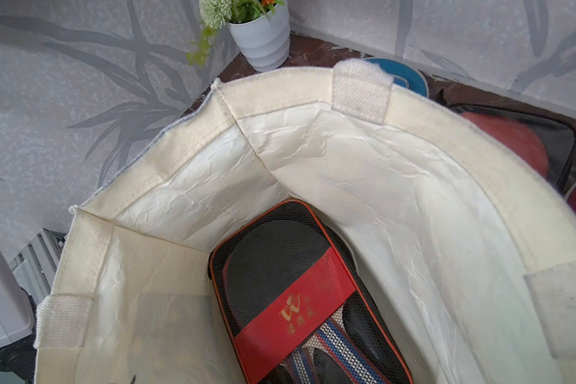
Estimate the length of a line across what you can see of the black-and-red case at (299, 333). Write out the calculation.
True size: about 17.1 cm
Opposite edges: (240, 363), (371, 299)
Size in the image = sqrt((371 - 240)^2 + (363 - 299)^2) = 146 px
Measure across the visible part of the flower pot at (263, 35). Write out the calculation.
True size: about 10.5 cm
Opposite edges: (241, 51), (289, 25)
Size in the image = sqrt((289 - 241)^2 + (51 - 25)^2) = 55 px
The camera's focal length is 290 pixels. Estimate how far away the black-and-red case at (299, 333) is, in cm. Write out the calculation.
Depth = focal length * true size / size in the image = 290 * 17.1 / 146 = 34.0 cm
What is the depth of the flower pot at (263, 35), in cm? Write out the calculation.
Depth = focal length * true size / size in the image = 290 * 10.5 / 55 = 55.4 cm
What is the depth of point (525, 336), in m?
0.144
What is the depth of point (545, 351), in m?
0.134
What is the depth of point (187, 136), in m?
0.224
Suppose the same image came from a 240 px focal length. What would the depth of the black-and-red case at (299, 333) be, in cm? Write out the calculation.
Depth = focal length * true size / size in the image = 240 * 17.1 / 146 = 28.1 cm
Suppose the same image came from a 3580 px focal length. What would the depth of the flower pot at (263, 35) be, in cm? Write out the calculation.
Depth = focal length * true size / size in the image = 3580 * 10.5 / 55 = 683.5 cm
